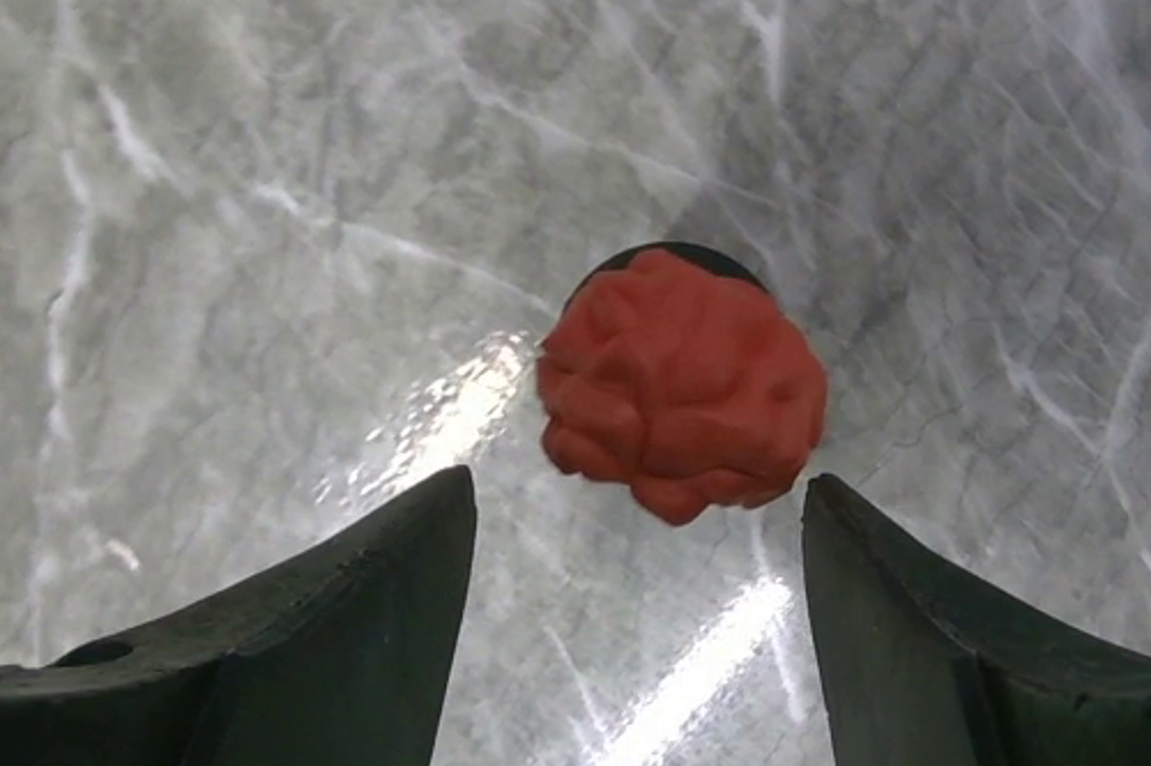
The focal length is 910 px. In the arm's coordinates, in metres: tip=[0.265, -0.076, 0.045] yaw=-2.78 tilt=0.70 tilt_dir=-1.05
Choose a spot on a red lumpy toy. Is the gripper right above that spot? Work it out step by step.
Red lumpy toy: pixel (680, 383)
Where the gripper would land: (664, 442)
Offset right in the image ≈ 0.011 m
Offset up in the image ≈ 0.023 m
Image right, in the arm's axes = (cos(yaw), sin(yaw)) = (cos(-2.78), sin(-2.78)) = (-0.935, -0.354)
Image up, in the arm's axes = (-sin(yaw), cos(yaw)) = (0.354, -0.935)
Move = offset right · image right + offset up · image up = 0.011 · (-0.935, -0.354) + 0.023 · (0.354, -0.935) = (-0.002, -0.025) m
Goal = tip + move = (0.265, -0.076) + (-0.002, -0.025) = (0.263, -0.101) m
Length of the move = √((-0.002)² + (-0.025)²) = 0.025 m
Lined up (within 0.02 m)? 0.025 ≥ 0.02, so no
